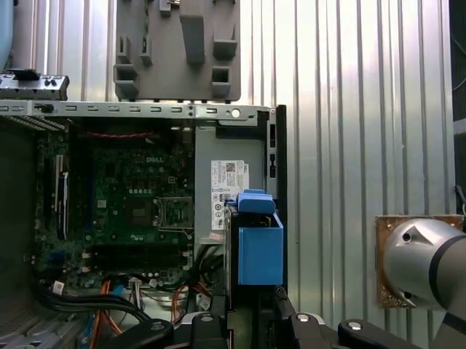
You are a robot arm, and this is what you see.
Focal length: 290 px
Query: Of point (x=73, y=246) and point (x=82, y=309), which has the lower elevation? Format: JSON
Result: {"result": "point (x=73, y=246)"}
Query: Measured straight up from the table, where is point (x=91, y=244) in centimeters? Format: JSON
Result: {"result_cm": 1.6}
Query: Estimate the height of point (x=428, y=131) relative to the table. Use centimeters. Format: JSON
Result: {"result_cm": 0.0}
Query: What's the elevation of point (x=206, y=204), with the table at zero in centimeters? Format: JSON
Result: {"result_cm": 15.6}
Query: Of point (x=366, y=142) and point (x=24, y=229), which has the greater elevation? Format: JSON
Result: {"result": "point (x=24, y=229)"}
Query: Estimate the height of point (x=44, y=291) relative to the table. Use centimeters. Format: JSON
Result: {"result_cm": 8.2}
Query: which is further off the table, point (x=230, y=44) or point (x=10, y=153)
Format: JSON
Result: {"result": "point (x=10, y=153)"}
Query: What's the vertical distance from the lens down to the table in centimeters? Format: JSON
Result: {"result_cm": 48.0}
